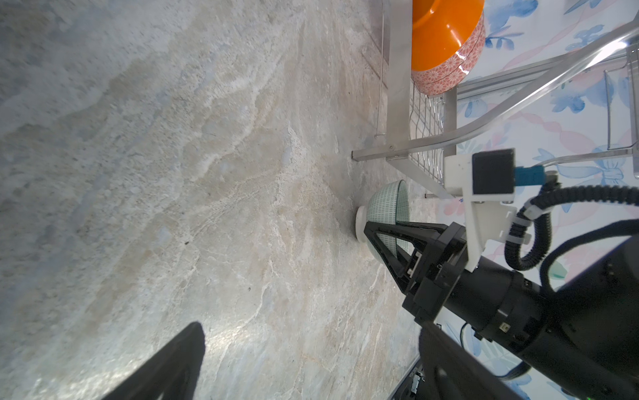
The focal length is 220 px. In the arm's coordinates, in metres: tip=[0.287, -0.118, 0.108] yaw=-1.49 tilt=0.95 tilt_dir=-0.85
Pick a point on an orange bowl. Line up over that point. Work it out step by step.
Orange bowl: at (444, 20)
Spot straight below the gripper: (206, 285)
Gap right in the picture ≈ 0.248 m
Gap up in the picture ≈ 0.279 m
Picture right, in the arm's axes = (cos(yaw), sin(yaw)) = (cos(-1.49), sin(-1.49)) = (0.081, -0.997)
Picture up, in the arm's axes = (-sin(yaw), cos(yaw)) = (0.997, 0.081)
Move = gap right × picture right + gap up × picture up = 0.248 × (0.081, -0.997) + 0.279 × (0.997, 0.081) = (0.298, -0.225) m
New position = tip + move = (0.287, -0.118) + (0.298, -0.225) = (0.585, -0.343) m
Distance to move = √(0.298² + (-0.225)²) = 0.373 m
Lined up already (within 0.02 m)? 0.373 ≥ 0.02, so no
